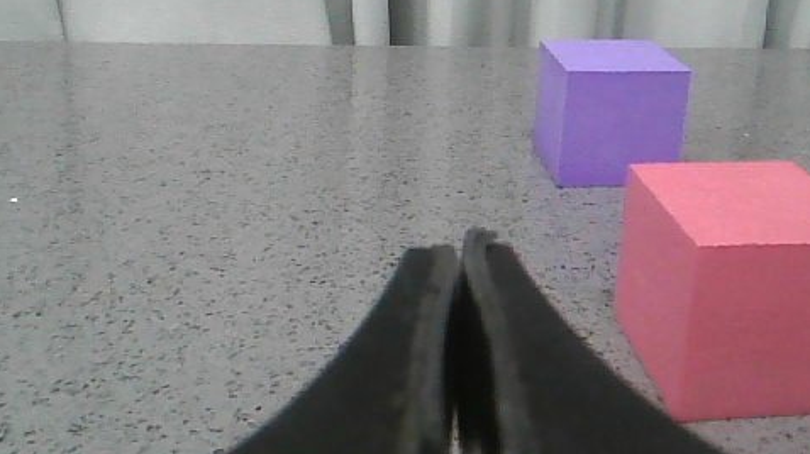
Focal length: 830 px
the purple cube located at 610,94-the pink-red cube located at 753,283 closer to camera	The pink-red cube.
the purple cube located at 610,94 span across	7.8cm.
